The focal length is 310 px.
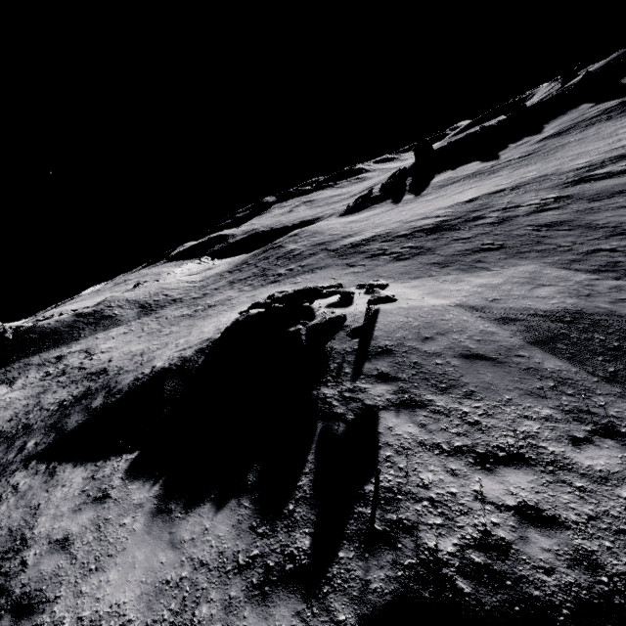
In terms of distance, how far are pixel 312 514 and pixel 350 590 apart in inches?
51.1

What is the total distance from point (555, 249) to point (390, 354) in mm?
8332

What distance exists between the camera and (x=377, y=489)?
545 centimetres

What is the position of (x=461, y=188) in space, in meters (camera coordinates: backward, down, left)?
(-28.98, -11.55, -13.72)

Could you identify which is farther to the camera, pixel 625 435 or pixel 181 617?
pixel 625 435

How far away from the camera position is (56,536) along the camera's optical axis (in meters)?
7.07

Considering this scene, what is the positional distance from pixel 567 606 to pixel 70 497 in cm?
1035

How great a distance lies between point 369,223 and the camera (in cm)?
2755

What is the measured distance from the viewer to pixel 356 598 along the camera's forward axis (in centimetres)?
420

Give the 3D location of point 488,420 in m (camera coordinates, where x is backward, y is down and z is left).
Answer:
(-6.54, 2.24, -3.67)

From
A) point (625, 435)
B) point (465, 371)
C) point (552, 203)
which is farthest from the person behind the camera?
point (552, 203)

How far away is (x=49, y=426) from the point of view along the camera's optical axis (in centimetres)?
1359

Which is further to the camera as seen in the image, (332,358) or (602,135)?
(602,135)

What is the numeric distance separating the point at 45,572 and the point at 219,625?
4.50m

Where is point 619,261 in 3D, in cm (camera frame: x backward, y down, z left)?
(-999, -164, -979)

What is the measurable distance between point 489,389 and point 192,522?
7.03 metres

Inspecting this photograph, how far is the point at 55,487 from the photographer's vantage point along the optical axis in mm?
8781

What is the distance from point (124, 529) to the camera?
6629 mm

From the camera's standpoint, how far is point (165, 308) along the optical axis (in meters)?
29.7

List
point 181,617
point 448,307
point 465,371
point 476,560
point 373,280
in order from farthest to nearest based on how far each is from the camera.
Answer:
point 373,280, point 448,307, point 465,371, point 181,617, point 476,560

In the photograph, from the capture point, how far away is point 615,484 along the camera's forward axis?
495 cm

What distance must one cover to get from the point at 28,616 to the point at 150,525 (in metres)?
2.17
